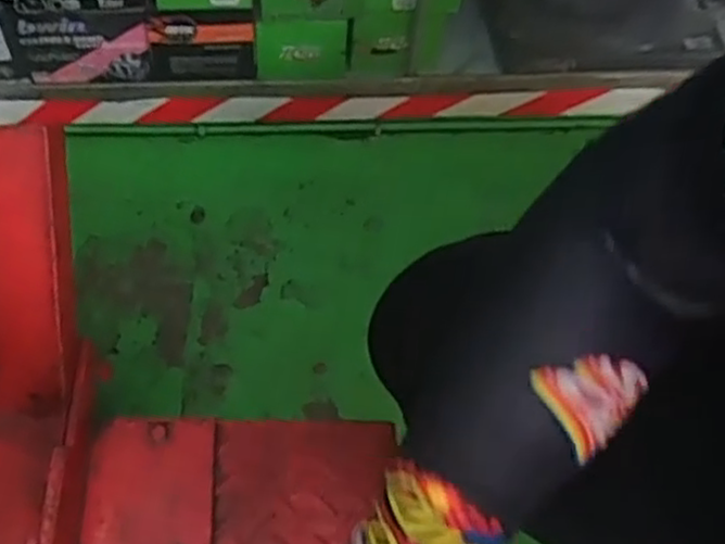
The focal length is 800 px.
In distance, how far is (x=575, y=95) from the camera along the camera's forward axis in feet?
3.600

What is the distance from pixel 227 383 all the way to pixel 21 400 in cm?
26.2

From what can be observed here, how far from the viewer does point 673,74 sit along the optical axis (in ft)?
3.570

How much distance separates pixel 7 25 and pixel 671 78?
0.839 metres

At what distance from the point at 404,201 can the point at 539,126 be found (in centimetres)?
22.9

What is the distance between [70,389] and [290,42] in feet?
1.768

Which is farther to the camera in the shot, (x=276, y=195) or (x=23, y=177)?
(x=276, y=195)

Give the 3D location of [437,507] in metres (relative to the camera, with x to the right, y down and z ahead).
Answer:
(0.036, 0.119, 0.416)

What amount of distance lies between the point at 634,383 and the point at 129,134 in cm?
82.4

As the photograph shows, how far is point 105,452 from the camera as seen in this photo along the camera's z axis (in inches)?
24.96

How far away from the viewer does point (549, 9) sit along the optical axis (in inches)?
44.07

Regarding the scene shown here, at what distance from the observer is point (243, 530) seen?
0.636 meters

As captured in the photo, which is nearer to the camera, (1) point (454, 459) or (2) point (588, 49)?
(1) point (454, 459)

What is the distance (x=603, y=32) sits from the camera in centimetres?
111.5

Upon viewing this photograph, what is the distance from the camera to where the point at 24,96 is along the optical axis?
0.994 meters

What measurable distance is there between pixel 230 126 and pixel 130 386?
1.301 feet

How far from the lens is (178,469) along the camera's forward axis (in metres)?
0.650

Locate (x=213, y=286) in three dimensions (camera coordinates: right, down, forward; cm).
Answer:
(-18.1, 1.7, 94.5)

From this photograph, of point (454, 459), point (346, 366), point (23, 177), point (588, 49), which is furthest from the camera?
point (588, 49)

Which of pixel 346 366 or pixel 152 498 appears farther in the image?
pixel 346 366

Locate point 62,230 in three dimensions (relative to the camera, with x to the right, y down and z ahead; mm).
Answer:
(-233, -32, 590)

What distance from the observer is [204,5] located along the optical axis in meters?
0.916

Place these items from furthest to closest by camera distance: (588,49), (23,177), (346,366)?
1. (588,49)
2. (346,366)
3. (23,177)
